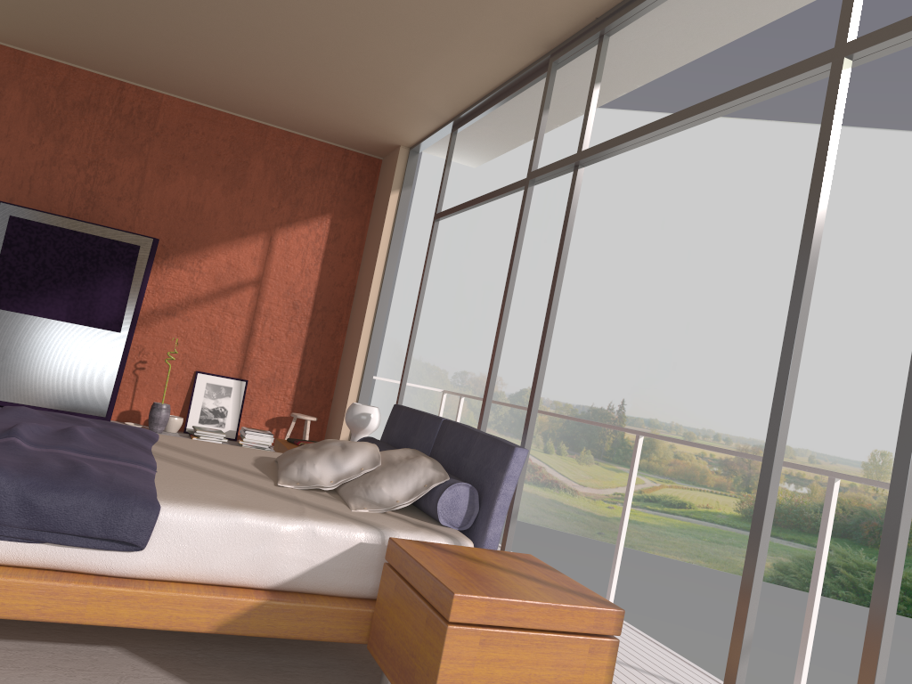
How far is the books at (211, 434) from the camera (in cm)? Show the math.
Endpoints: (192, 434), (226, 439)
True span ≈ 29.8 cm
Span in the image = √((226 − 192)² + (439 − 434)²) = 34 px
Focal length ≈ 790 px
Distance = focal length × true span / span in the image = 790 × 29.8 / 34 = 692.4 cm
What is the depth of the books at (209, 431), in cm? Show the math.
Endpoints: (193, 429), (225, 433)
True span ≈ 27.7 cm
Span in the image = √((225 − 193)² + (433 − 429)²) = 32 px
Distance = focal length × true span / span in the image = 790 × 27.7 / 32 = 683.8 cm
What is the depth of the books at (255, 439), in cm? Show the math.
Endpoints: (241, 439), (273, 440)
True span ≈ 28.3 cm
Span in the image = √((273 − 241)² + (440 − 439)²) = 32 px
Distance = focal length × true span / span in the image = 790 × 28.3 / 32 = 698.7 cm
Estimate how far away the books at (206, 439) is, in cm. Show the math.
Endpoints: (190, 437), (225, 441)
True span ≈ 30.0 cm
Span in the image = √((225 − 190)² + (441 − 437)²) = 35 px
Distance = focal length × true span / span in the image = 790 × 30.0 / 35 = 677.1 cm
